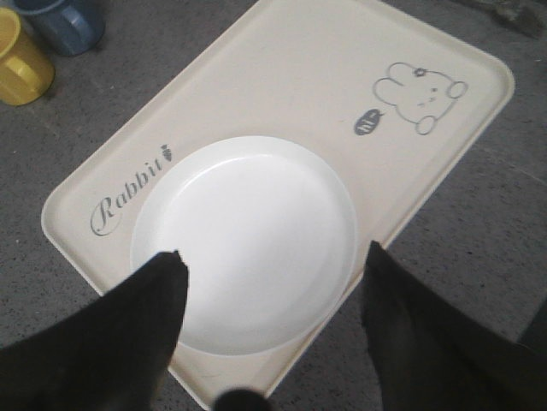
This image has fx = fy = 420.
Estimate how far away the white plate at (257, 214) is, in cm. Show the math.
Physical size ~ 17.9 cm
Opposite edges: (190, 154), (307, 332)
Size in the image = sqrt((307 - 190)**2 + (332 - 154)**2) = 213 px
Depth = focal length * physical size / size in the image = 420 * 17.9 / 213 = 35.3 cm
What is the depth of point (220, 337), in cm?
31.6
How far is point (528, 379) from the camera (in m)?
0.064
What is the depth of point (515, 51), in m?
0.395
